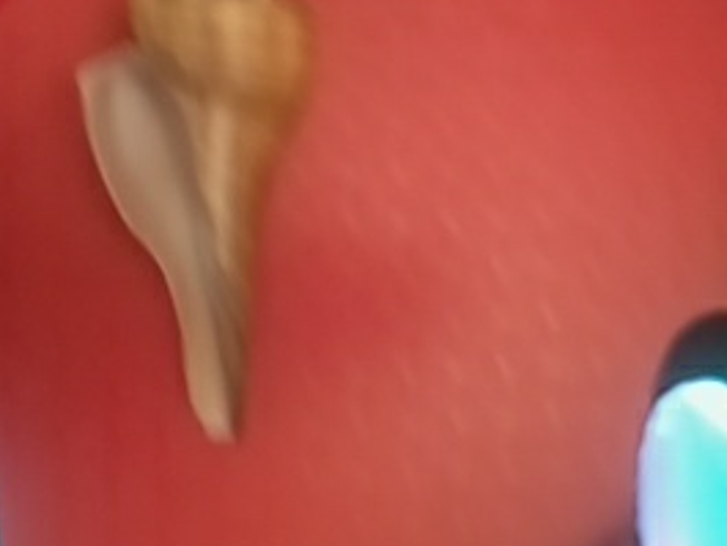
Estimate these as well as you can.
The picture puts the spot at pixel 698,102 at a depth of 154 mm.
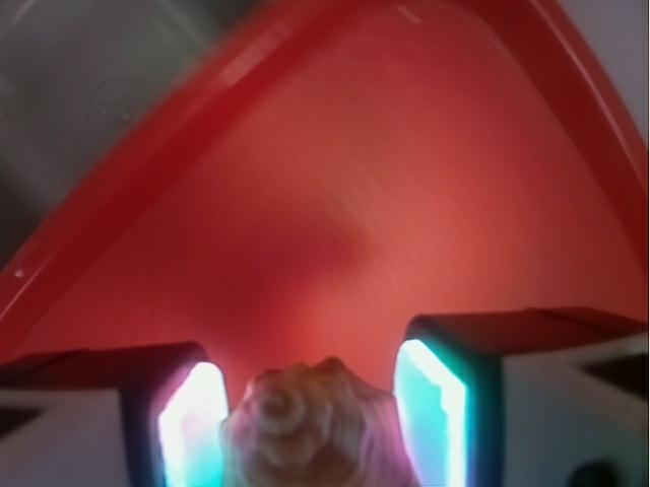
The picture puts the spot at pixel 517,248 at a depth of 125 mm.
